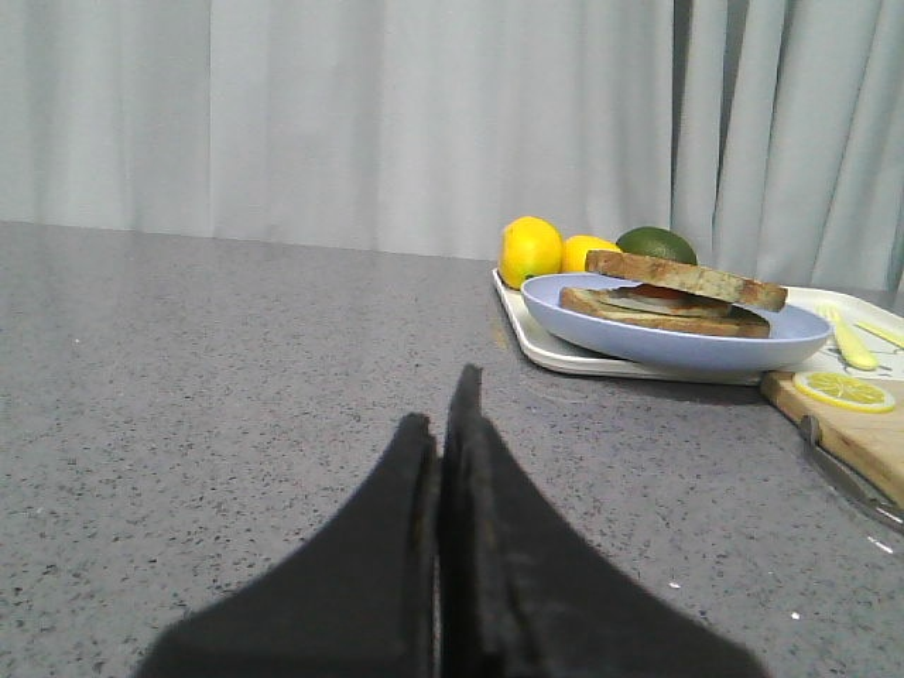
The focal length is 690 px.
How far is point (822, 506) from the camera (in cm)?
33.8
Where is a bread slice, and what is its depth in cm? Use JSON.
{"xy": [685, 277], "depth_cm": 48.9}
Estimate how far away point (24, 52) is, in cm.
71.1
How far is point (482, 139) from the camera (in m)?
0.765
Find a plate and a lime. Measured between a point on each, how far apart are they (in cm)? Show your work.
Plate: at (678, 341), depth ≈ 43.2 cm
Lime: at (657, 245), depth ≈ 66.5 cm
Offset across the image ≈ 9.8 cm
Depth offset = 66.5 − 43.2 = 23.3 cm
Distance = √(offset across the image² + depth offset²) = √(9.8² + 23.3²) = 25.3 cm
